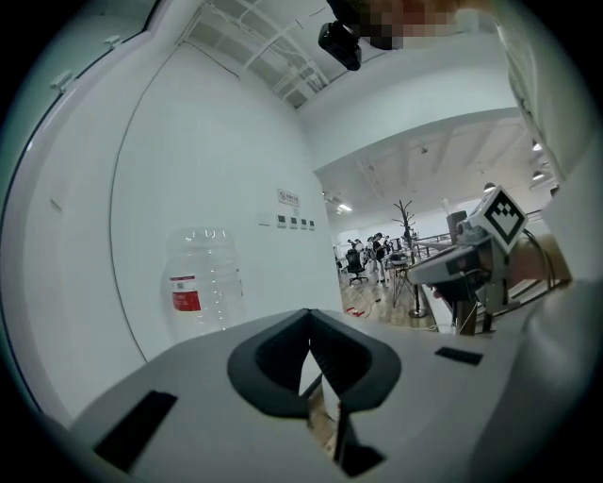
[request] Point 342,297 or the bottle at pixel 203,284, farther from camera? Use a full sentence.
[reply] For point 342,297 versus the bottle at pixel 203,284, the deeper object is point 342,297.
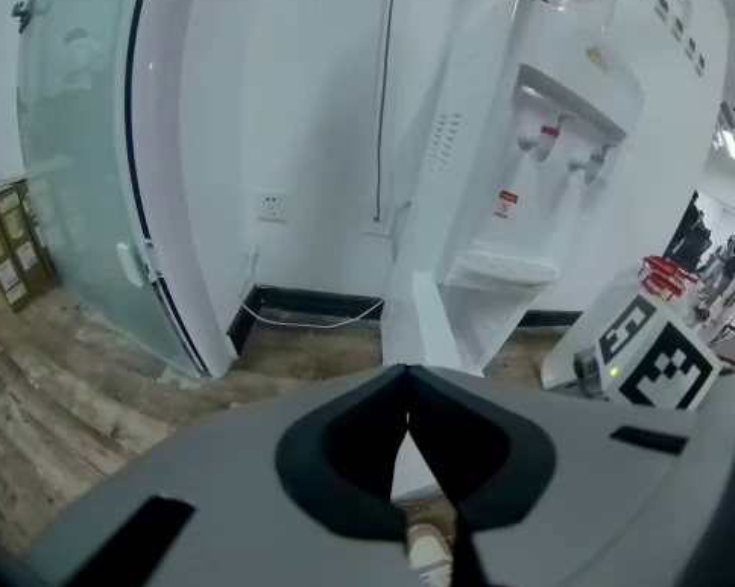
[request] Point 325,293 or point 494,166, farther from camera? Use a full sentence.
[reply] For point 325,293 versus point 494,166, the deeper object is point 325,293.
